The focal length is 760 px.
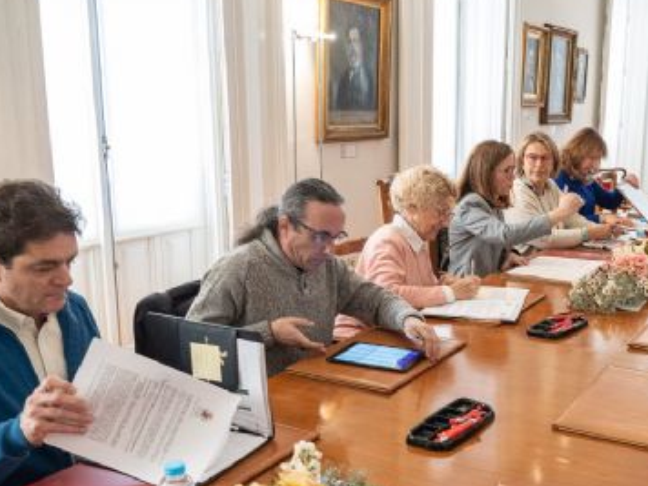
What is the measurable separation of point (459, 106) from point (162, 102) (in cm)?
352

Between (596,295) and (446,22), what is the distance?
4.69m

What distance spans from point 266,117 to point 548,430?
300cm

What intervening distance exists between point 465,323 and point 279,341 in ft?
2.32

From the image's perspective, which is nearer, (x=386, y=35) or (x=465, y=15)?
(x=386, y=35)

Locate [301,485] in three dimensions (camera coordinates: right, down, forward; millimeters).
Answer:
(-32, 350, 1091)

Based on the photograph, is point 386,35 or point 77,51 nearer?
point 77,51

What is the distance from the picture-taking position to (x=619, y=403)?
1750mm

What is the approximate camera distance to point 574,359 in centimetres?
213

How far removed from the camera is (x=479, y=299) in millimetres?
2790

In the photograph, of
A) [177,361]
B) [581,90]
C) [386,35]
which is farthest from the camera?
[581,90]

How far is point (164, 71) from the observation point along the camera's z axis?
414cm

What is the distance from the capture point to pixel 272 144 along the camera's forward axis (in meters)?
4.36

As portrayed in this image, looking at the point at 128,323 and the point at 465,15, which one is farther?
the point at 465,15

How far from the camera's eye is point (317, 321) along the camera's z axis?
2.40 meters

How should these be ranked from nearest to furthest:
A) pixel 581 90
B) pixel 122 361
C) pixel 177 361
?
1. pixel 122 361
2. pixel 177 361
3. pixel 581 90

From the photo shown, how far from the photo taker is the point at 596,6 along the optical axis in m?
9.05

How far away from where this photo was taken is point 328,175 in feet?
16.5

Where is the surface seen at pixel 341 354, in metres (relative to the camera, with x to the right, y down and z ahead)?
(0.05, 0.32, 2.20)

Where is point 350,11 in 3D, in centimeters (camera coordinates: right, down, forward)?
(18, -151, 505)

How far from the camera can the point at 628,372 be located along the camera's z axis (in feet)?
6.48

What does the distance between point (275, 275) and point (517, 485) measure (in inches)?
43.3

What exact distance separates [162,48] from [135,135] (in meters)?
0.49
